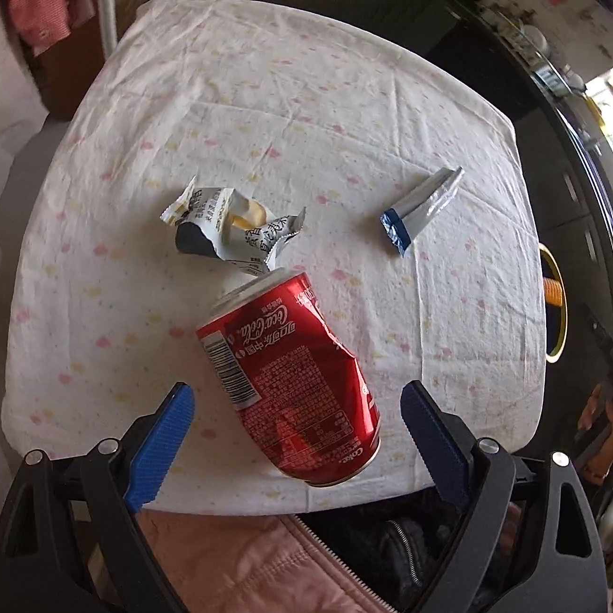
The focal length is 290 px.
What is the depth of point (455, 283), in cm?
24.4
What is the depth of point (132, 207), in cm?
16.6
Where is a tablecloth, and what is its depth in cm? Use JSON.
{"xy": [297, 109], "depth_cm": 21.7}
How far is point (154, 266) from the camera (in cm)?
16.8
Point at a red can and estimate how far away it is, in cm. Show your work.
Position in the image: (292, 382)
Endpoints: (237, 413), (352, 352)
Apparent size = √((352 - 237)² + (413 - 352)²) = 130 px
True size ≈ 6.3 cm
Distance = focal length · true size / apparent size = 290 · 6.3 / 130 = 14.1 cm
